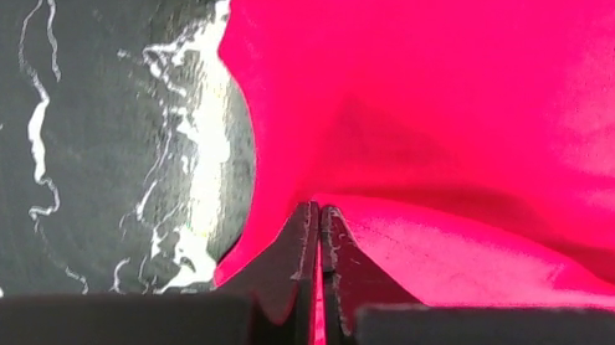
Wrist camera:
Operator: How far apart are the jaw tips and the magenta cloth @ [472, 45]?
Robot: 14.1 cm
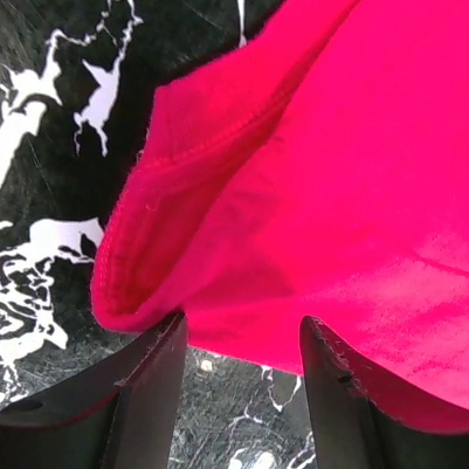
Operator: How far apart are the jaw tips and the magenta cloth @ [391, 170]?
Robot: 7.4 cm
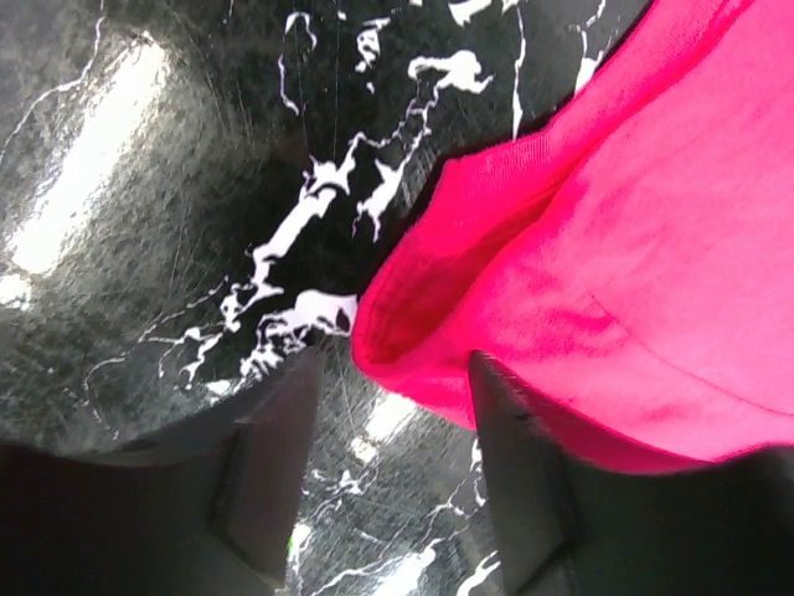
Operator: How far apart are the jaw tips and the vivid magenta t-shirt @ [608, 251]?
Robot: 8.0 cm
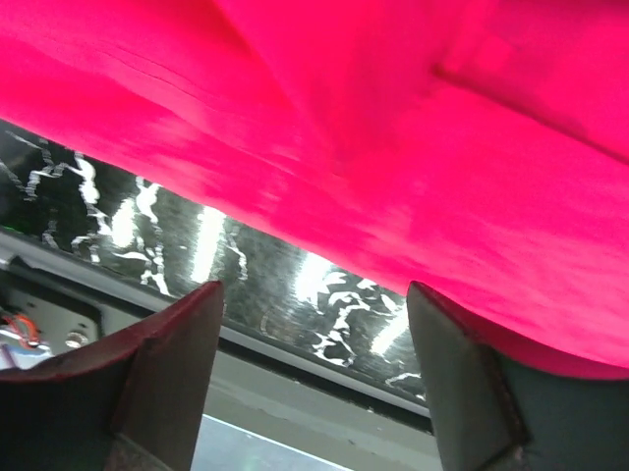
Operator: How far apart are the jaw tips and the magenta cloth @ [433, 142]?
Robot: 7.1 cm
